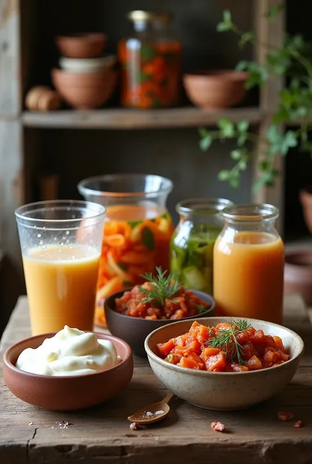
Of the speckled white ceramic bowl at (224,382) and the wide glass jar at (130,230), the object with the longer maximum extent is the wide glass jar.
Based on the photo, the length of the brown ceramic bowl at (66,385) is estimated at 12.0 cm.
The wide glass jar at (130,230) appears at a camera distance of 132.2 cm.
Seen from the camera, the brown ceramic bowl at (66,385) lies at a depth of 107.5 cm.
